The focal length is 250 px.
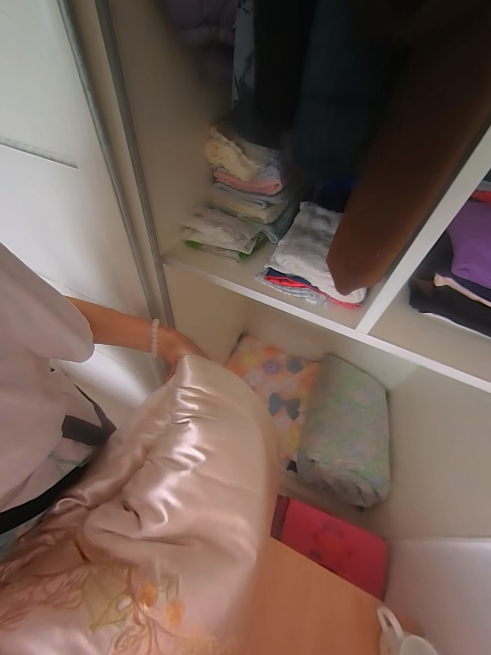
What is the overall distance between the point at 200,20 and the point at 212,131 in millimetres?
196

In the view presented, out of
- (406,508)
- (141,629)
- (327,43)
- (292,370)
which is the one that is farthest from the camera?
(292,370)

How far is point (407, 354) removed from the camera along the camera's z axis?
0.384 meters

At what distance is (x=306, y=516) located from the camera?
0.812 meters

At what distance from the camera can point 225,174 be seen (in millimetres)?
501

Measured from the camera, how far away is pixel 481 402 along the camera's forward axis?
0.825 m

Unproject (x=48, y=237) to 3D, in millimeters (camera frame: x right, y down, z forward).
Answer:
(-383, -174, 480)

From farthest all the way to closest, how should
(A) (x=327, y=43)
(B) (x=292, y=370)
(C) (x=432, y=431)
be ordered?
(B) (x=292, y=370)
(C) (x=432, y=431)
(A) (x=327, y=43)

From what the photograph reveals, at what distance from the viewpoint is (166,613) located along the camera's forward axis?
0.238 meters

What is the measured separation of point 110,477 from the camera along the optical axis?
1.224 ft

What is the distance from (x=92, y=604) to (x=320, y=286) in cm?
46.0

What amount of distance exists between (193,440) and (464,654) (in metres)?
0.857

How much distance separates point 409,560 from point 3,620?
981mm

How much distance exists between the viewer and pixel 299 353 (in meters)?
1.276

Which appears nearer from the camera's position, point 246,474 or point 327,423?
point 246,474

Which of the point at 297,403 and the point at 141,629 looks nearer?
the point at 141,629

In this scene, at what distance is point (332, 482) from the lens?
88.5cm

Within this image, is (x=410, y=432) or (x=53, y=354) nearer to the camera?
(x=53, y=354)

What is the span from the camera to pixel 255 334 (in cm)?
133.6

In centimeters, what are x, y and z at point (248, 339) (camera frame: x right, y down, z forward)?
(1.7, 6.5, 135.3)

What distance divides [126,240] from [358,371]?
3.475 ft

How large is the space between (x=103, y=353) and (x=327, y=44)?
2.769ft

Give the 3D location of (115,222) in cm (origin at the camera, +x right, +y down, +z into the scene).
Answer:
(-19.2, -15.4, 36.3)
